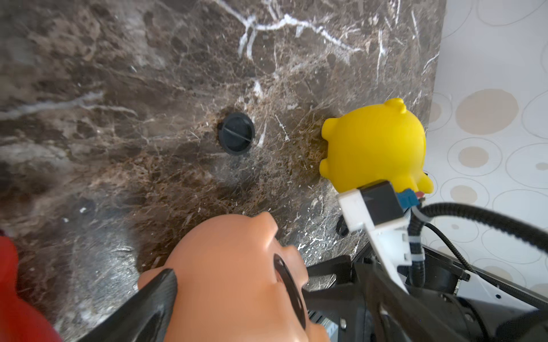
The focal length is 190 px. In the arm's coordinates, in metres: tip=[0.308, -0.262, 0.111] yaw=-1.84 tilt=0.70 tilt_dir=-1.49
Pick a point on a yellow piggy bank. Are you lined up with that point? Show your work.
Yellow piggy bank: pixel (375, 139)
Going straight down, the gripper lands at: (202, 208)
Offset right in the image ≈ 0.157 m
Offset up in the image ≈ 0.053 m
Image right, in the arm's axes = (cos(yaw), sin(yaw)) = (cos(-1.84), sin(-1.84)) = (-0.266, -0.964)
Image up, in the arm's axes = (-sin(yaw), cos(yaw)) = (0.964, -0.266)
Move = offset right * image right + offset up * image up = 0.157 * (-0.266, -0.964) + 0.053 * (0.964, -0.266) = (0.009, -0.165) m
New position = tip + move = (0.308, -0.262) + (0.009, -0.165) = (0.317, -0.427) m
Length of the move = sqrt(0.009^2 + (-0.165)^2) = 0.165 m
Lined up (within 0.02 m)? 0.165 >= 0.02, so no
